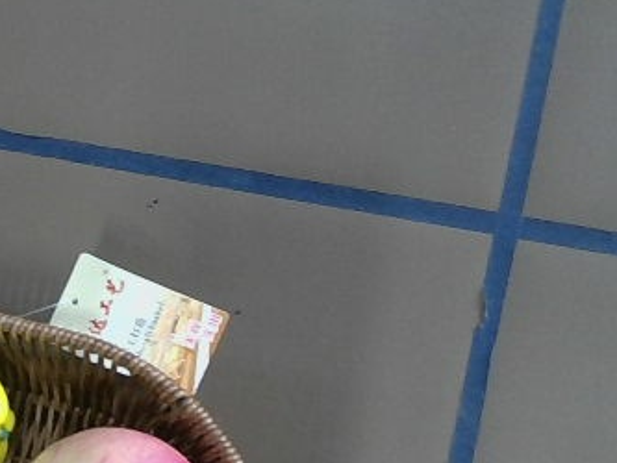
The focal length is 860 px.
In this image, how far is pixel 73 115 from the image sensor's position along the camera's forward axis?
40.5 centimetres

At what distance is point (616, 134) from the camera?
14.86 inches

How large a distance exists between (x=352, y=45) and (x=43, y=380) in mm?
204

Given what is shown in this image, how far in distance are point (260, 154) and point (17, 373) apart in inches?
5.77

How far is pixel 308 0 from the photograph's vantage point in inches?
15.72

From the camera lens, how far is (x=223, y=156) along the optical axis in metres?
0.395

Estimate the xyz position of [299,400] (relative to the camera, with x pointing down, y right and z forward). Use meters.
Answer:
(0.076, -0.004, 0.379)

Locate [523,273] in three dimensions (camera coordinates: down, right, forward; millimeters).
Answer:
(18, 93, 375)

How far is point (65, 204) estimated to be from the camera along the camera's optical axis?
400 millimetres

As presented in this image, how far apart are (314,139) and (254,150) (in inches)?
1.08

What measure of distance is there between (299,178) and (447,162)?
0.066m

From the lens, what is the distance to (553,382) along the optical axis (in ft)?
1.208

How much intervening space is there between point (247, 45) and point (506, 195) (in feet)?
0.445

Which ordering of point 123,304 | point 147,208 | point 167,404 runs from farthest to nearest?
point 147,208, point 123,304, point 167,404

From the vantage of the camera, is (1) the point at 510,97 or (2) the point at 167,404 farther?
(1) the point at 510,97

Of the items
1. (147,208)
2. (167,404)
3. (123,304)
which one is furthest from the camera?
(147,208)

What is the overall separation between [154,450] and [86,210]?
130mm

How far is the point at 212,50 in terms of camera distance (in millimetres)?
401

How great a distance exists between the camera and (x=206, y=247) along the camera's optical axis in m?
0.391

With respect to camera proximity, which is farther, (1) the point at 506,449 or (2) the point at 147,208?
(2) the point at 147,208

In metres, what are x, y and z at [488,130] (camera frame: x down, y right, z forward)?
(-0.044, 0.078, 0.383)

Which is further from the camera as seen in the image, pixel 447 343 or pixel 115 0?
pixel 115 0

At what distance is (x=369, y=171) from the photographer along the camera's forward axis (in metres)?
0.387
